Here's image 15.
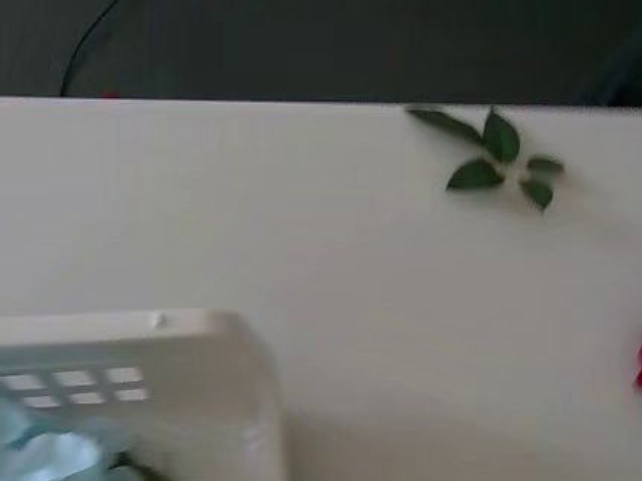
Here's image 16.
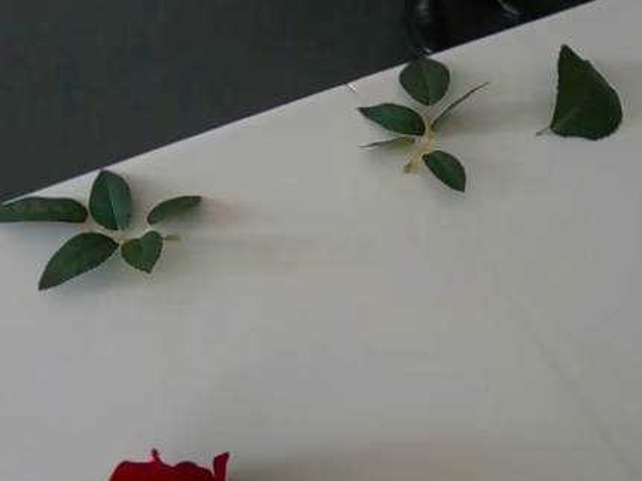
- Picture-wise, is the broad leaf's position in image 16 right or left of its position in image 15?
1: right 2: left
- 2: left
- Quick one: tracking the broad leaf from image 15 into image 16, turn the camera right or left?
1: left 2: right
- 1: left
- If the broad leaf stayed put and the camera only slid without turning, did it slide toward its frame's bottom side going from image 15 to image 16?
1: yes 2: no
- 2: no
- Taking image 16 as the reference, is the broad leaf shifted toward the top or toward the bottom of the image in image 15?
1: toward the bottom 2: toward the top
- 2: toward the top
